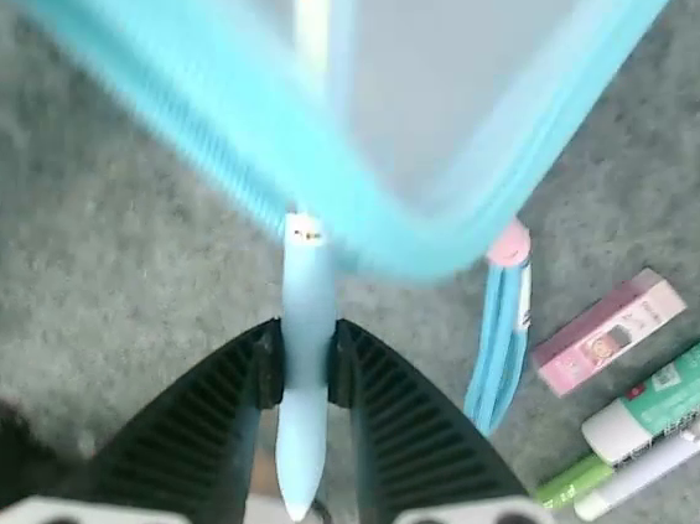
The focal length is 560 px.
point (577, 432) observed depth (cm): 26
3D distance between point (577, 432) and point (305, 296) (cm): 19
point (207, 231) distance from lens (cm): 22
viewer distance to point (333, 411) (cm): 26
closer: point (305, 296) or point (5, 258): point (305, 296)
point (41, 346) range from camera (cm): 24
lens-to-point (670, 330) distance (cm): 24
